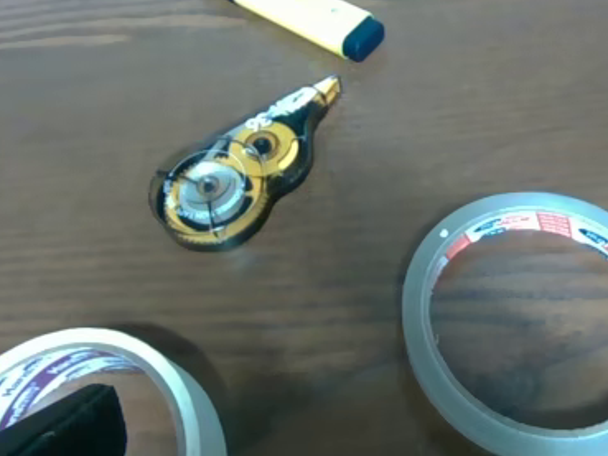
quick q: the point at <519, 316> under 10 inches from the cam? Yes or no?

yes

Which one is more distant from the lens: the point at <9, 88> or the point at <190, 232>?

the point at <9, 88>

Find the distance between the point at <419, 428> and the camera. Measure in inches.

~6.7 inches

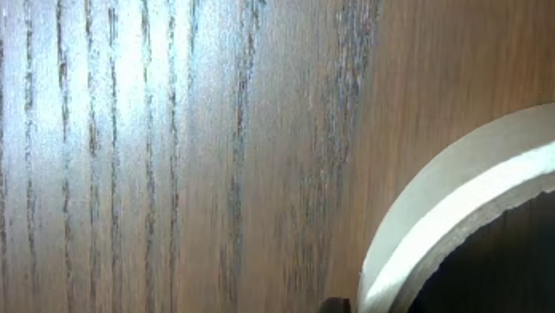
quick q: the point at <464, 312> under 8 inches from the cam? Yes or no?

yes

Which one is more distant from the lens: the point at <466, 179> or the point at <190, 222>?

the point at <190, 222>

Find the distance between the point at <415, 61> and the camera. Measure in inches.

~3.6 inches

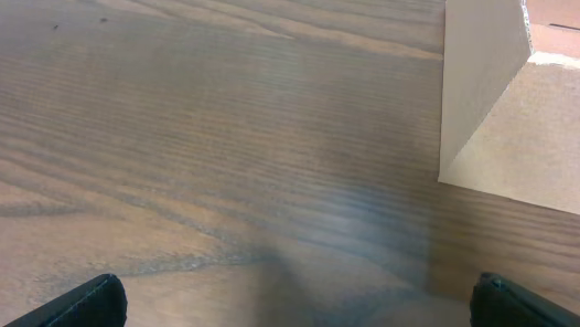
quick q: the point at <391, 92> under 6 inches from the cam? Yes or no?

no

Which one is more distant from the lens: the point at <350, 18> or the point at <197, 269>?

the point at <350, 18>

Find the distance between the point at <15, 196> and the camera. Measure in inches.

~8.4 inches

